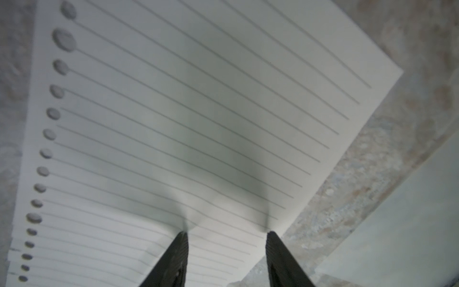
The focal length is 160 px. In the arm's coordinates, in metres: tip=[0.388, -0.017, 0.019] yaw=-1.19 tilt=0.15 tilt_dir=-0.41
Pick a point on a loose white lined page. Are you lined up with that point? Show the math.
Loose white lined page: at (198, 112)
Where the gripper would land: (225, 221)
Error right in the image ~ -0.013 m
Error up in the image ~ 0.068 m
Image right, in the arm's axes = (cos(yaw), sin(yaw)) = (cos(-1.19), sin(-1.19)) = (0.372, -0.928)
Image up, in the arm's axes = (-sin(yaw), cos(yaw)) = (0.928, 0.372)
Move = error right * image right + error up * image up = -0.013 * (0.372, -0.928) + 0.068 * (0.928, 0.372) = (0.058, 0.037) m
Goal = tip + move = (0.388, -0.017) + (0.058, 0.037) = (0.446, 0.020) m
Distance to move = sqrt(0.058**2 + 0.037**2) = 0.069 m
Lined up (within 0.02 m)? 0.069 >= 0.02, so no
